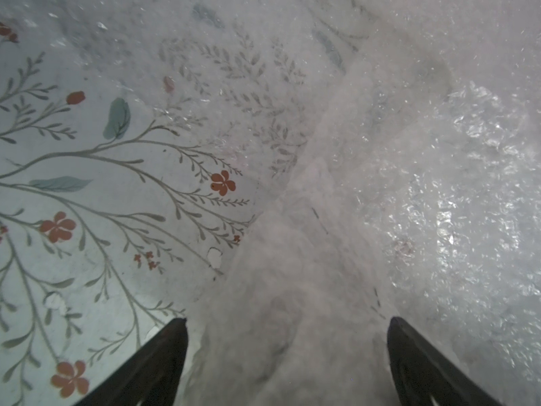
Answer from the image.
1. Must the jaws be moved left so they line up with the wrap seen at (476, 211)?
no
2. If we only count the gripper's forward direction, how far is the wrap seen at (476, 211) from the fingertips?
approximately 0.074 metres
